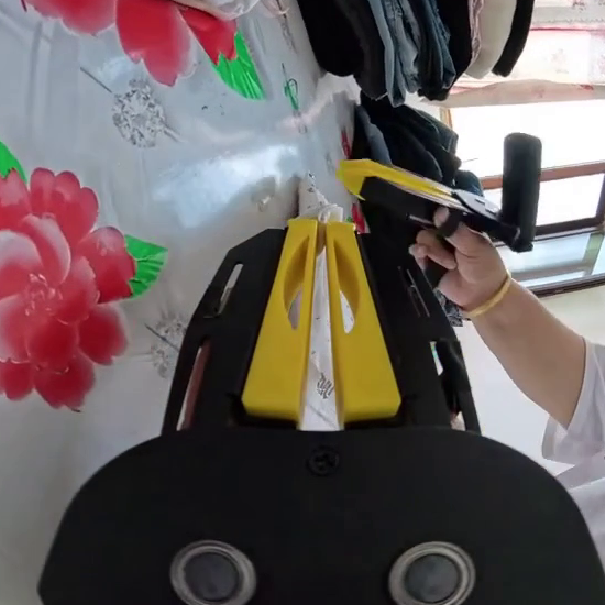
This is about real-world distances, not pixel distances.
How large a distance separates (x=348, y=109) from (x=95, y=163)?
70.3 cm

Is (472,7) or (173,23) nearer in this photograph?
(173,23)

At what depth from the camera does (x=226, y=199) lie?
20.6 centimetres

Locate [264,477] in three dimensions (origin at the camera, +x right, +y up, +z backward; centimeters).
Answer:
(-0.7, -3.2, -5.4)

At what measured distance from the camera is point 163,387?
15.2cm

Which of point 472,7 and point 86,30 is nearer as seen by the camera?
point 86,30

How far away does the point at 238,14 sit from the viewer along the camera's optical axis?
16.0 cm

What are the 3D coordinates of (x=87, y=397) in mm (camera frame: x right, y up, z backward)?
(-88, -44, -111)

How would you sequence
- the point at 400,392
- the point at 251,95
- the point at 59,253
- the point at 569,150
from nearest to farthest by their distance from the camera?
the point at 400,392 → the point at 59,253 → the point at 251,95 → the point at 569,150

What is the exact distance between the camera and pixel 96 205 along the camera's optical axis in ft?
0.380

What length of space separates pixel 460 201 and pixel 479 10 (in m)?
0.445

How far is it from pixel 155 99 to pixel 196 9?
9.2 cm

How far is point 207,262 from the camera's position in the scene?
7.45 inches

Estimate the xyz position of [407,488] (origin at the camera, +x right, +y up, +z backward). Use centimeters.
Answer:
(1.8, -3.5, -5.0)

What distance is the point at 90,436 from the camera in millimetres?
110

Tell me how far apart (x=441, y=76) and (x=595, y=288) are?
2.796 meters

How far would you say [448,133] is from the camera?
647 mm

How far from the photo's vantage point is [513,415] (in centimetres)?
197.0

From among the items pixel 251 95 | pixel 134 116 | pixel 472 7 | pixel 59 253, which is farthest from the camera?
pixel 472 7

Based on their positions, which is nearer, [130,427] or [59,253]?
[59,253]

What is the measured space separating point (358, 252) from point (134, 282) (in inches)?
4.17

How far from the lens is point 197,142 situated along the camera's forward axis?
0.175 meters

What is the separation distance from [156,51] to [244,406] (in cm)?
18.9
